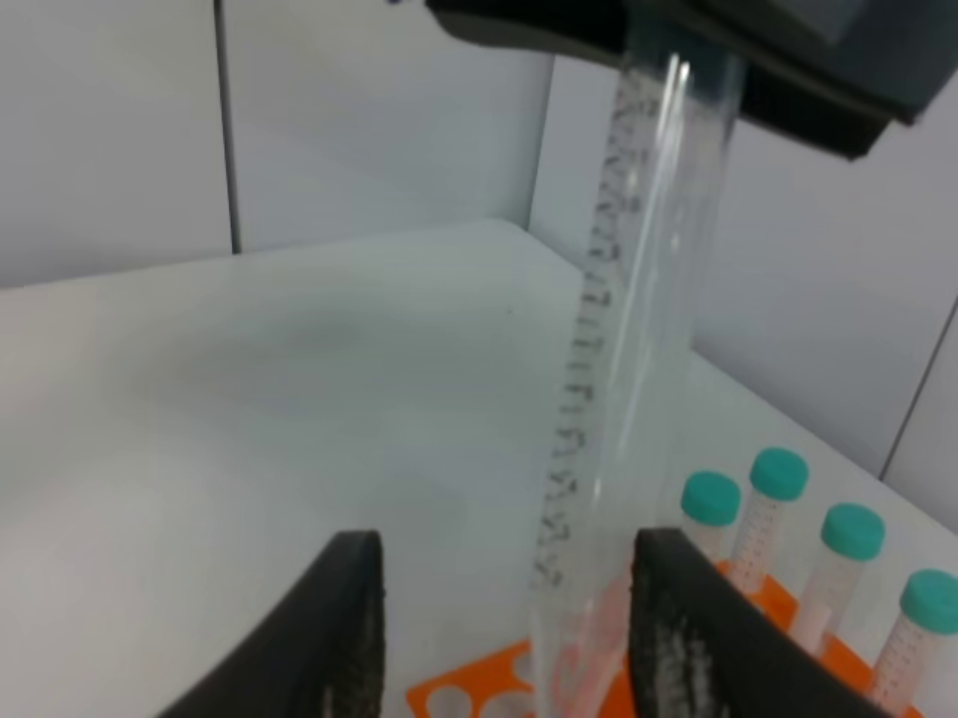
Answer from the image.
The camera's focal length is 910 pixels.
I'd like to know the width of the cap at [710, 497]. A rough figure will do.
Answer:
Around 2 cm.
